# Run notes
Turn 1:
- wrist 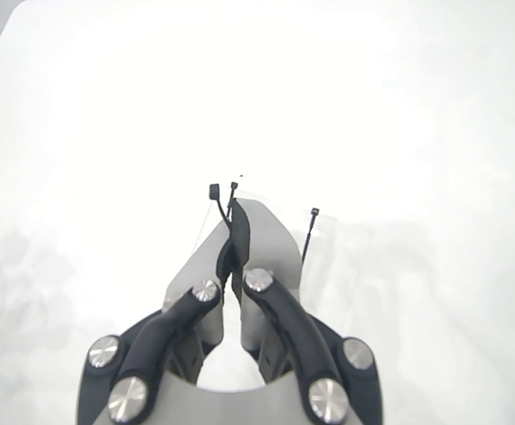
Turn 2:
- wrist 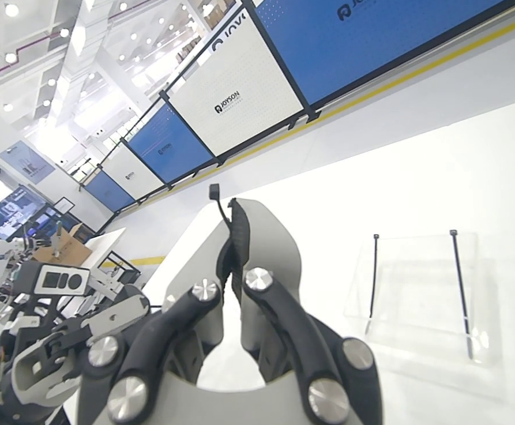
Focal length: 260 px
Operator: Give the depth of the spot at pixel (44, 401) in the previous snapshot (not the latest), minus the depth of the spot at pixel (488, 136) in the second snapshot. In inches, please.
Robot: -2.6
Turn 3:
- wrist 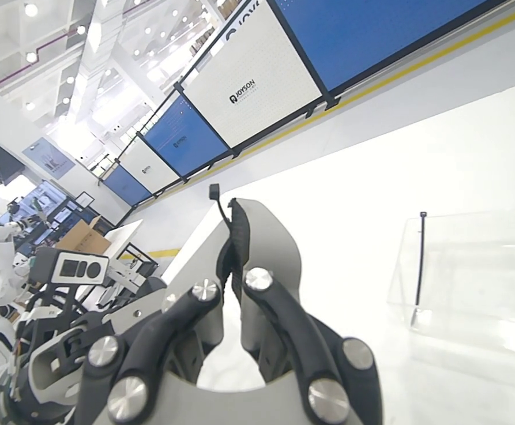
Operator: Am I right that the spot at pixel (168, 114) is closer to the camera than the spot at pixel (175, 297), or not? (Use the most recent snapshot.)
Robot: No
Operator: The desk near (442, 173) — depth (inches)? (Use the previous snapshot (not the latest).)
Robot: 13.3
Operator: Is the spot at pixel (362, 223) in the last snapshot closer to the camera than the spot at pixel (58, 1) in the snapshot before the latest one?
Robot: Yes
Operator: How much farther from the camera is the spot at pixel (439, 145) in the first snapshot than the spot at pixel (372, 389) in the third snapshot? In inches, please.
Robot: 5.3
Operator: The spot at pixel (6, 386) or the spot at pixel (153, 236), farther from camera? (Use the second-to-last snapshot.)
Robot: spot at pixel (153, 236)
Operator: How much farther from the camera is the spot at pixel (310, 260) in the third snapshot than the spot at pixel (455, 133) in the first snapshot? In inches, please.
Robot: 6.5
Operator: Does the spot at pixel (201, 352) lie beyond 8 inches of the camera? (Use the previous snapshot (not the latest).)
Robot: No
